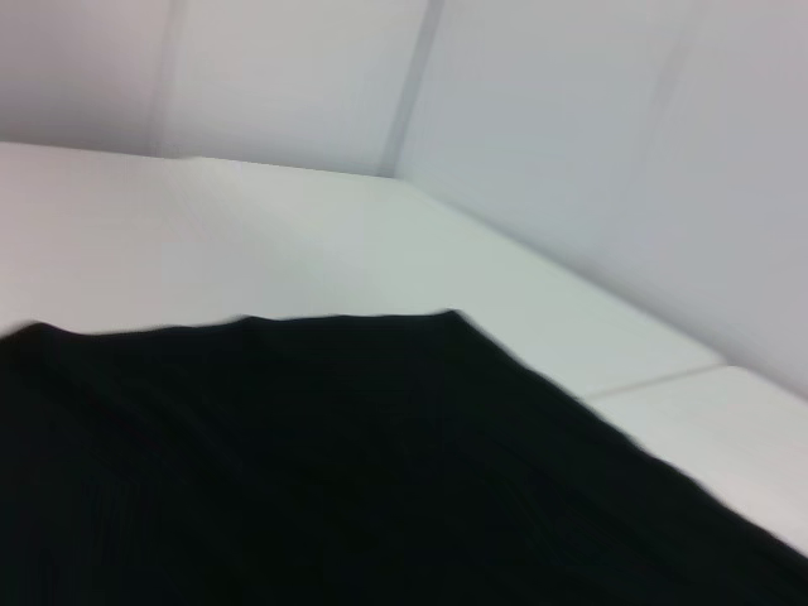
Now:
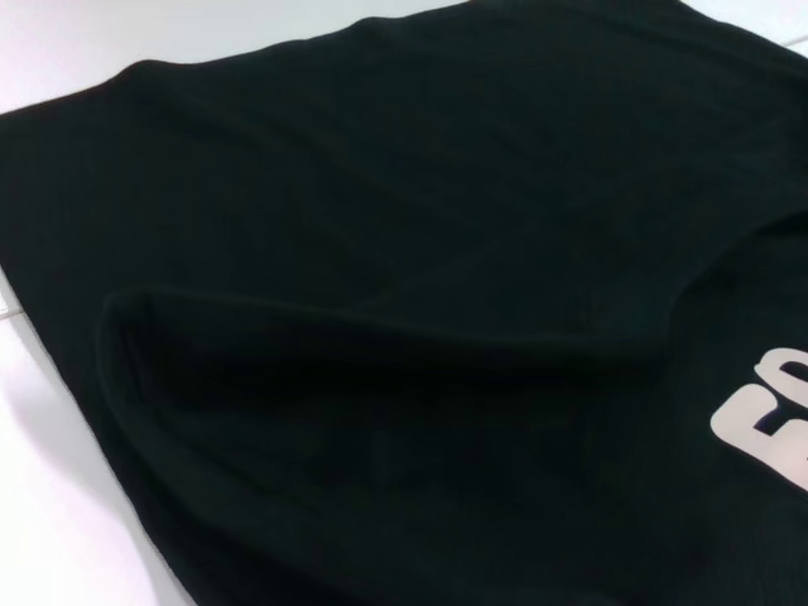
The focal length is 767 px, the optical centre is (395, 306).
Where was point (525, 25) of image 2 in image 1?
[382, 346]
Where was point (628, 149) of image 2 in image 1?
[458, 479]
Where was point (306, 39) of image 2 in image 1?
[194, 327]
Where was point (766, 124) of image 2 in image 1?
[567, 472]
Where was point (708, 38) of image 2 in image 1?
[525, 384]
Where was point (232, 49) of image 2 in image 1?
[122, 325]
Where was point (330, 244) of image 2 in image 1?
[191, 541]
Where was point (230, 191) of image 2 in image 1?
[101, 472]
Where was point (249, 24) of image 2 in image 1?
[140, 303]
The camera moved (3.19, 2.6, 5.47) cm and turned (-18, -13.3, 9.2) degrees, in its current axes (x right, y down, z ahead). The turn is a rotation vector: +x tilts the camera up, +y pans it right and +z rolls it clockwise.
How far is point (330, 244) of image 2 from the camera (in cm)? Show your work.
Same point in image 1: (191, 541)
Lens distortion: small
Without the rotation = (191, 541) rotated by (18, 13.3, -9.2) degrees = (398, 303)
Parallax in x = 398 - 330 = 68 px
Pixels from centre = 398 - 395 = 3 px
Depth = (focal length * move right - pixels from centre * move ahead) / parallax = (767 * 3.19 - 3 * 5.47) / 68 = (2446.73 - 16.41) / 68 = 2430.32 / 68 = 35.7 cm
